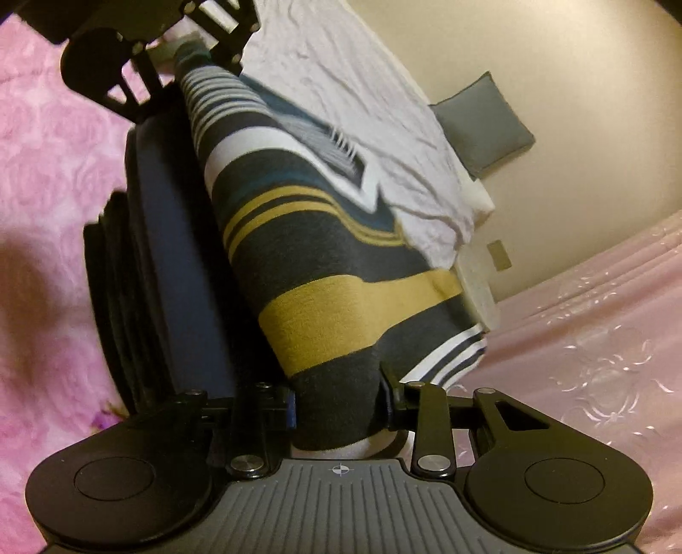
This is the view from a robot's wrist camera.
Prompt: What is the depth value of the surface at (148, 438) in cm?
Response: 5.8

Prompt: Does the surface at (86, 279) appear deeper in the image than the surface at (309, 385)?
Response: Yes

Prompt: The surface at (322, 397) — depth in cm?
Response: 9.7

